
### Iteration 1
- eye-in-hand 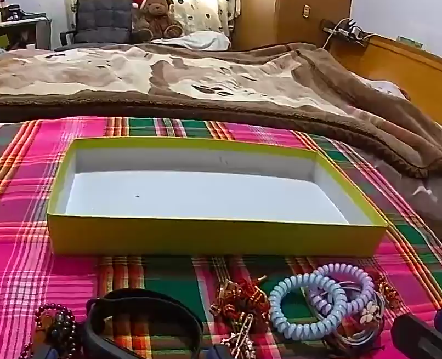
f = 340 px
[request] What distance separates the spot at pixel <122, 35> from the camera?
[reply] approx. 227.0 cm

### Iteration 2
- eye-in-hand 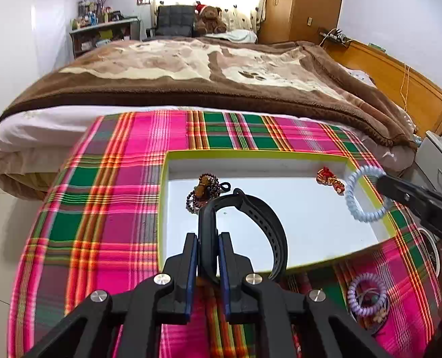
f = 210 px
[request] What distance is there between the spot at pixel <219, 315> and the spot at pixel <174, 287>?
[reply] approx. 10.7 cm
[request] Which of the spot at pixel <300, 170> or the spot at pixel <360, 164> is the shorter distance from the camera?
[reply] the spot at pixel <300, 170>

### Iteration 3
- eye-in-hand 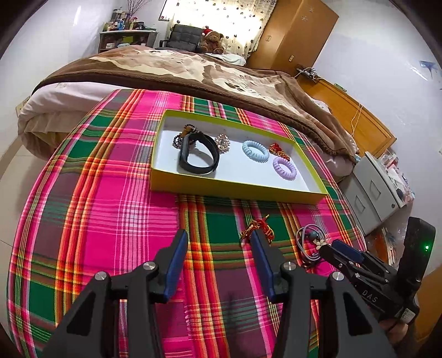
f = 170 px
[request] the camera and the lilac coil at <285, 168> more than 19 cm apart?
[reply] yes

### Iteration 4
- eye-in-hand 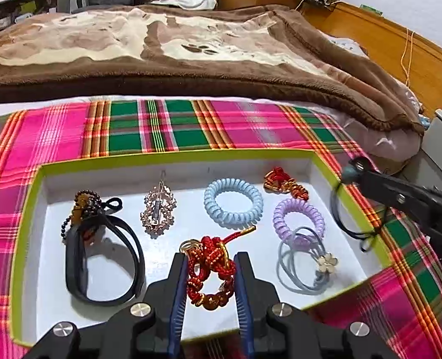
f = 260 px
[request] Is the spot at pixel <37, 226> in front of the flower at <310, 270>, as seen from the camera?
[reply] yes
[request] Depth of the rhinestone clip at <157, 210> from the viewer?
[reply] approx. 20.5 cm
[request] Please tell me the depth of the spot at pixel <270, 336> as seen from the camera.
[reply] approx. 6.8 cm
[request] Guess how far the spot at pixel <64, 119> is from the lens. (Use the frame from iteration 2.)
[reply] approx. 39.0 cm
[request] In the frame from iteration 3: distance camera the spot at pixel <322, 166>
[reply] approx. 39.0 cm
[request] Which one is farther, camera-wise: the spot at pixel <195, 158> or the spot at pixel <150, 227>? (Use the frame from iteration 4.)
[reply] the spot at pixel <195, 158>
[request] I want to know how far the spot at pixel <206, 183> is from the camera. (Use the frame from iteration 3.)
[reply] approx. 18.3 cm
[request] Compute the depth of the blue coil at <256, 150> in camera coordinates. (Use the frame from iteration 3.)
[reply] approx. 30.7 cm
